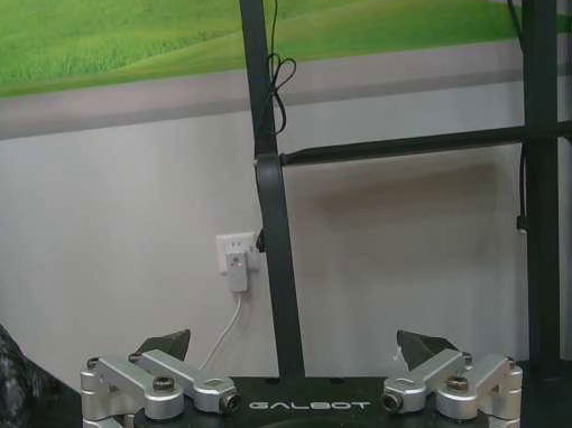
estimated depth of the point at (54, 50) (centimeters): 91
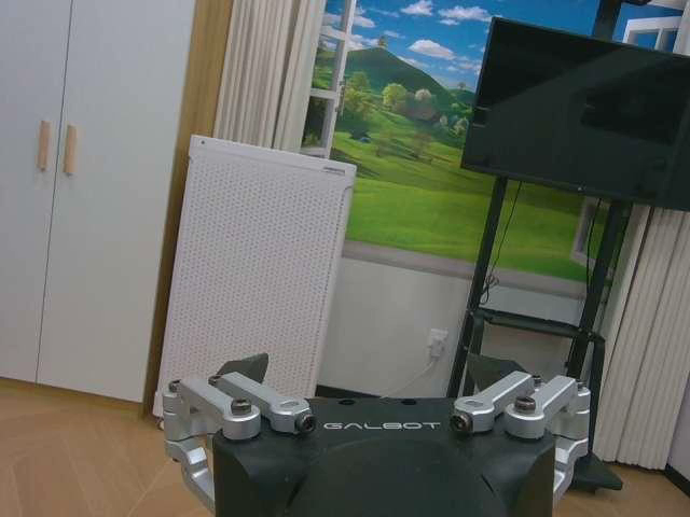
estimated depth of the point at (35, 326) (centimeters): 152
